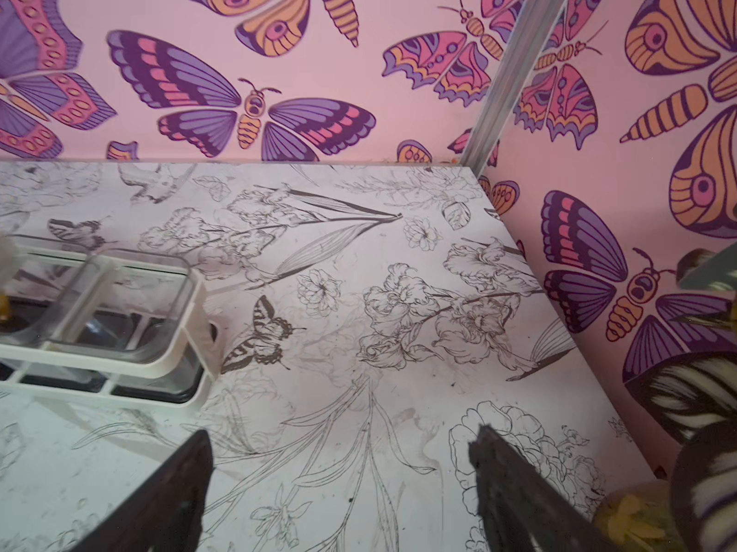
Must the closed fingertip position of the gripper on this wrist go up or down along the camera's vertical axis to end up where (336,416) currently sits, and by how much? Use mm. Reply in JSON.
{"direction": "down", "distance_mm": 74}

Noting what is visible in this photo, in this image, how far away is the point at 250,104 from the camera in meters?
0.464

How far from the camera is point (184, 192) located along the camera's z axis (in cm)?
43.0

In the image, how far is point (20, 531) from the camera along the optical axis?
0.204 meters

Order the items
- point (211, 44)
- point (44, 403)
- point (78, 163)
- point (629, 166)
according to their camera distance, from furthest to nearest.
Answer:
point (78, 163) → point (211, 44) → point (629, 166) → point (44, 403)

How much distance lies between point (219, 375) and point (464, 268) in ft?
1.058

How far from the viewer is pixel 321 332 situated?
339 mm

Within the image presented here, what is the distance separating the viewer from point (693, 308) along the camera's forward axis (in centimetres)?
31.3

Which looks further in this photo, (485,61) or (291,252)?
(485,61)

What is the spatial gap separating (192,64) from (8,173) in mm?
298

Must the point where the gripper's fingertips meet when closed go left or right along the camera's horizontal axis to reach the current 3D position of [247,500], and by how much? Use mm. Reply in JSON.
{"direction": "left", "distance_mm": 90}

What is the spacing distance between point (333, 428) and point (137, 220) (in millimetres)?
352

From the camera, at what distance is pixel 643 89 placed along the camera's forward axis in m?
0.341

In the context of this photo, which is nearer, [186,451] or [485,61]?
[186,451]

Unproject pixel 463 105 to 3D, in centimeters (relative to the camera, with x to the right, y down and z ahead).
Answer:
(15.9, -27.2, 54.3)

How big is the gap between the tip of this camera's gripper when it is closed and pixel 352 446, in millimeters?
207

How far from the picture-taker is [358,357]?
331 mm

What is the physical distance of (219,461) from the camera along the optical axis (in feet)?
0.830

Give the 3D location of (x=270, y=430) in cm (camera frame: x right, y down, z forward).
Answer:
(-8.9, 12.9, 27.4)

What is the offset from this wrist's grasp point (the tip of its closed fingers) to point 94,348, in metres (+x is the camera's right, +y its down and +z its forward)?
(-0.171, -0.005, 0.093)

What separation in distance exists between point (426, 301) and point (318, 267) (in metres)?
0.140

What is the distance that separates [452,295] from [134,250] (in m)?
0.391

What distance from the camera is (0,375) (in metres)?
0.242

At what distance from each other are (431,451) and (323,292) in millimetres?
189

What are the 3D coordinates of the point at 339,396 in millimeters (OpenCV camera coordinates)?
(-30, 110, 303)

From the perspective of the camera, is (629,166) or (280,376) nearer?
(280,376)

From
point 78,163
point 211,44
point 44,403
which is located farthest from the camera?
point 78,163
